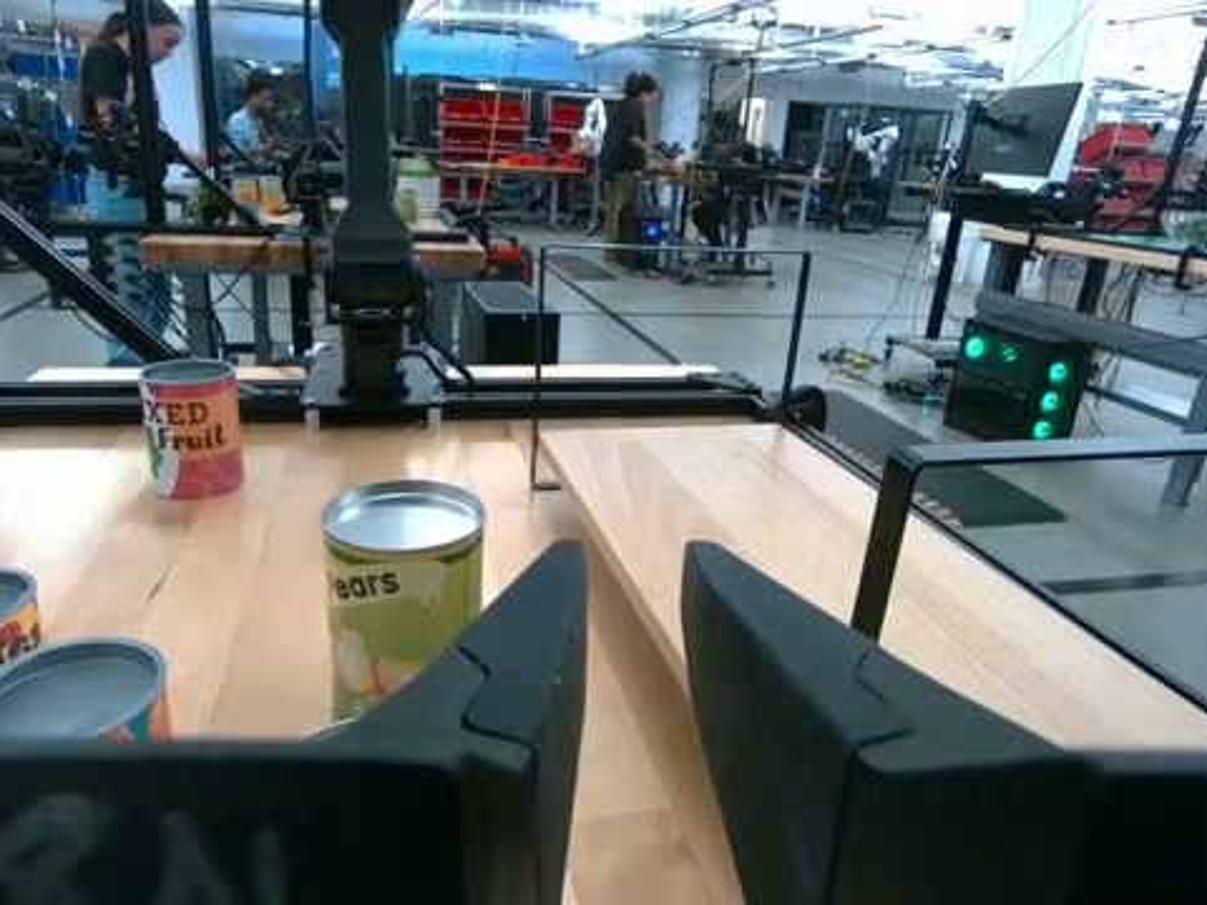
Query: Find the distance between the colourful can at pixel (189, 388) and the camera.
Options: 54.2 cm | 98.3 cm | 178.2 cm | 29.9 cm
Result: 54.2 cm
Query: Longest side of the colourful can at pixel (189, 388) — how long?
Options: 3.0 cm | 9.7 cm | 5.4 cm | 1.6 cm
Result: 9.7 cm
